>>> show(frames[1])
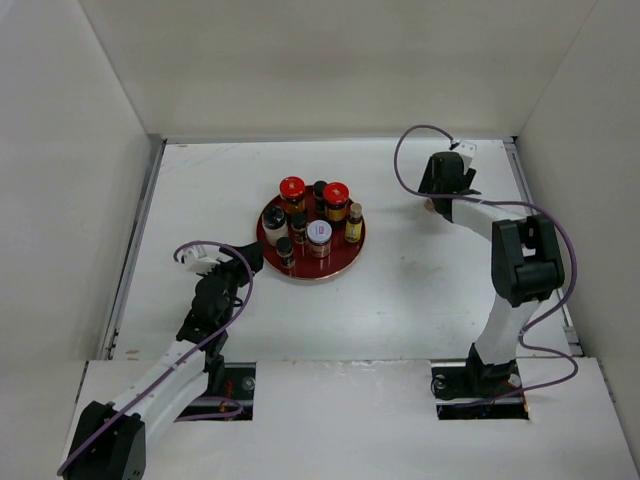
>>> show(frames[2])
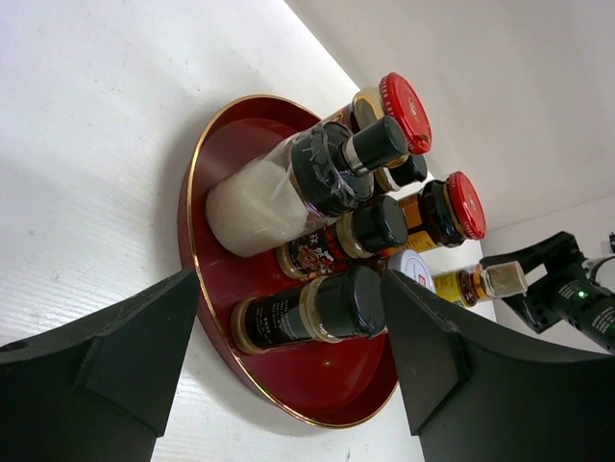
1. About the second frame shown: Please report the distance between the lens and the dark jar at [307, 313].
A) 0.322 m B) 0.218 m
B)
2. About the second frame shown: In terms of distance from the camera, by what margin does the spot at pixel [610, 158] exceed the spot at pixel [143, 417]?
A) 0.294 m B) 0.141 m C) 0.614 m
C)
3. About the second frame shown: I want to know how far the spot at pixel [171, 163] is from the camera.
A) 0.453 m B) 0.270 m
B)
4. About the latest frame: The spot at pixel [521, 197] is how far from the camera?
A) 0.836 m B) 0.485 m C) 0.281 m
A)
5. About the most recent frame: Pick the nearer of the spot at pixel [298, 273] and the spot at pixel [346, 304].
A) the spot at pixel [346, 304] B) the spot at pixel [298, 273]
A)
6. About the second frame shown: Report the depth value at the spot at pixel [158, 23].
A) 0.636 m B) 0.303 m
B)
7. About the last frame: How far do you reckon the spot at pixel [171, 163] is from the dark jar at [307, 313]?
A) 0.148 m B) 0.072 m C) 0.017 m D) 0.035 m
A)
